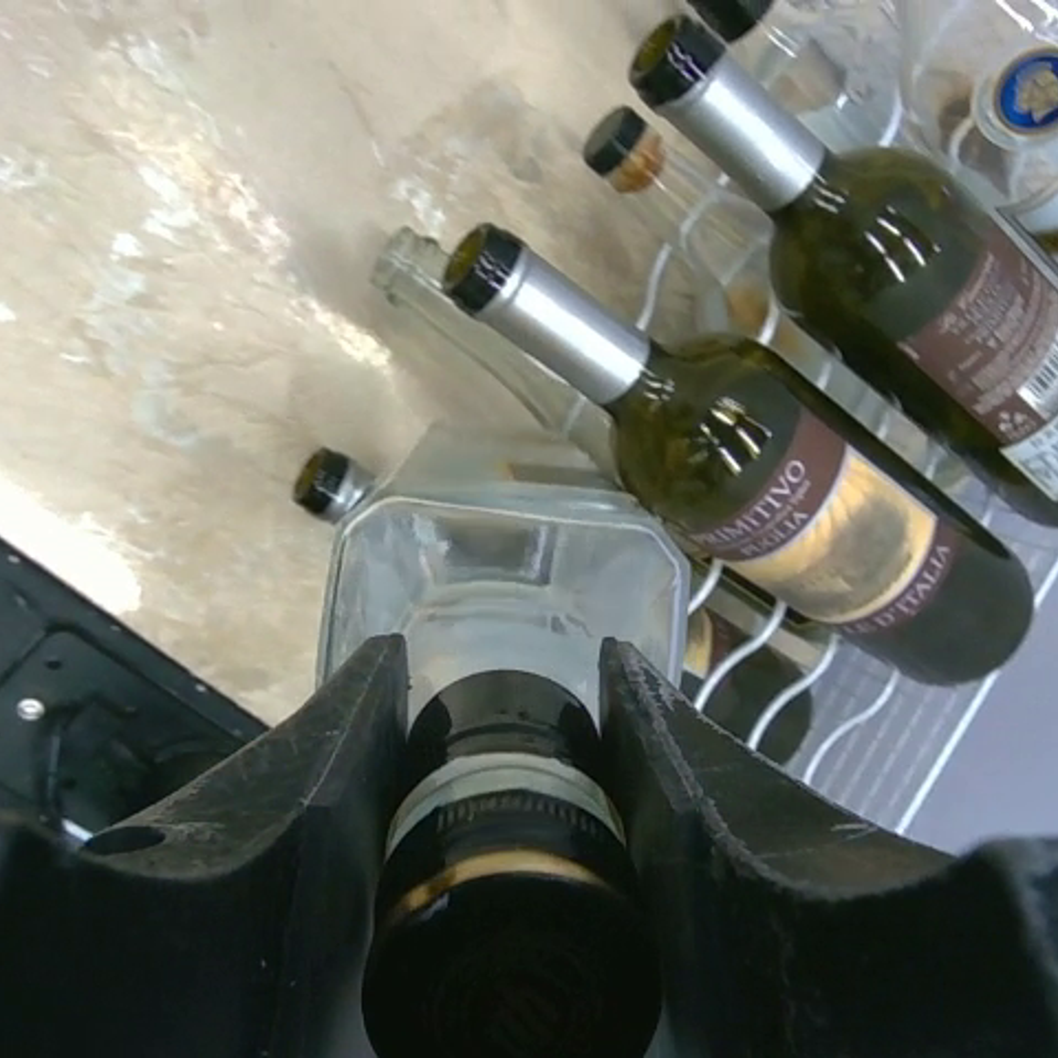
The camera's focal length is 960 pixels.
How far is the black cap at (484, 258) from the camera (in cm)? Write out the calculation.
Physical size ≈ 2.6 cm
Edges: (456, 302), (503, 231)
Size in the image = √((503 - 456)² + (302 - 231)²) = 85 px
Depth = focal length × physical size / size in the image = 960 × 2.6 / 85 = 29.4 cm
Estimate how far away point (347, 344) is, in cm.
42.9
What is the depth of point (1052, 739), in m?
0.51
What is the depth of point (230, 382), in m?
0.41
